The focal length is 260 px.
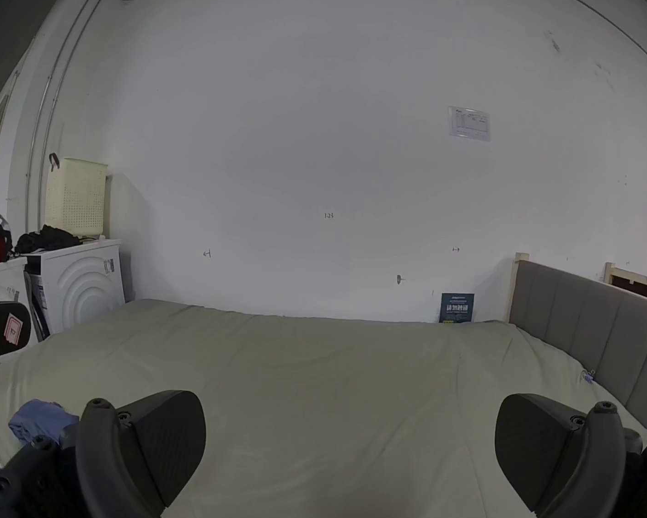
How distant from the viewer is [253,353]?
2.685 ft

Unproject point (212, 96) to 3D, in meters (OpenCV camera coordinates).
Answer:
(-0.652, -0.923, 1.227)

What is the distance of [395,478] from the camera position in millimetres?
340

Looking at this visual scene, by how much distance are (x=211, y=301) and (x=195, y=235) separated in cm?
37.6

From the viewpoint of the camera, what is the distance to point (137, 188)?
53.80 inches

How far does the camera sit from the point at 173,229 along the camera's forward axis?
1.354 metres

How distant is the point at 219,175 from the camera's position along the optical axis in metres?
1.274

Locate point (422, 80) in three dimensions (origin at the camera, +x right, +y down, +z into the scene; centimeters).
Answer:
(47.7, -91.8, 106.0)

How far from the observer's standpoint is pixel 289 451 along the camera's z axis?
1.360 feet

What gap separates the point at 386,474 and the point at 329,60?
1621 mm

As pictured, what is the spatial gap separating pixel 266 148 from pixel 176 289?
95.2 centimetres

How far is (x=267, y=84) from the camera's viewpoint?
1.176 m

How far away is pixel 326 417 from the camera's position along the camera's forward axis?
1.698ft

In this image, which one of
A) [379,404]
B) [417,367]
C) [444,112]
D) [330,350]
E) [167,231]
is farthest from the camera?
[167,231]

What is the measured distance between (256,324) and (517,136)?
5.272 feet

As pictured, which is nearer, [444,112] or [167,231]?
[444,112]

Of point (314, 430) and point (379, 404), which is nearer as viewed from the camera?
point (314, 430)

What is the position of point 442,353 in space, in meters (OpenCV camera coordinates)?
(0.408, 0.328, 0.796)

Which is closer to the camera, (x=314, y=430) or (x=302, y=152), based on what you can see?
(x=314, y=430)

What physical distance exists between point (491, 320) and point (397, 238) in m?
0.663

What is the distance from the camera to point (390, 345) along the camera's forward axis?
892 millimetres

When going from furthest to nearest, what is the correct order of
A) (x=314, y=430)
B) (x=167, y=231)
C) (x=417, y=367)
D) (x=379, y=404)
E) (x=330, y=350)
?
(x=167, y=231) → (x=330, y=350) → (x=417, y=367) → (x=379, y=404) → (x=314, y=430)

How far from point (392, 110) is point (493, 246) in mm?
842
